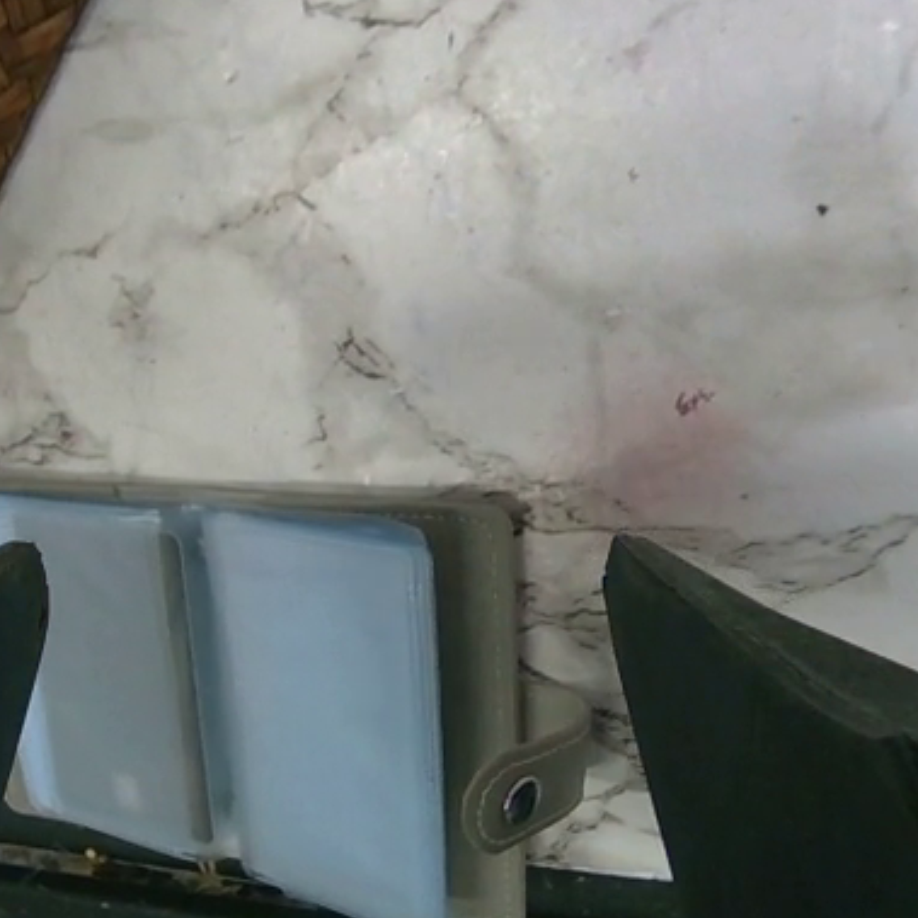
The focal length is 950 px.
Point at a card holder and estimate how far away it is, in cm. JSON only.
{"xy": [299, 785], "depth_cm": 22.4}
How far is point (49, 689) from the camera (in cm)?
26.0
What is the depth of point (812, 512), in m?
0.178
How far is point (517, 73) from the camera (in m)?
0.182
